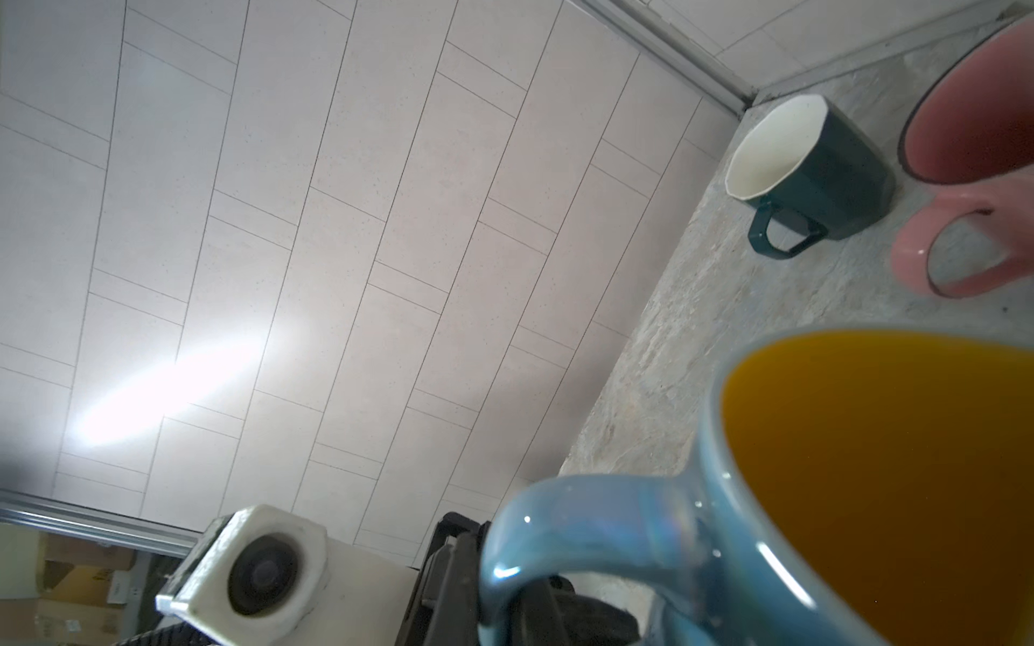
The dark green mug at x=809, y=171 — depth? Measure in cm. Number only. 28.3
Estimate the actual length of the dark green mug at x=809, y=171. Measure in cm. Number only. 12.3
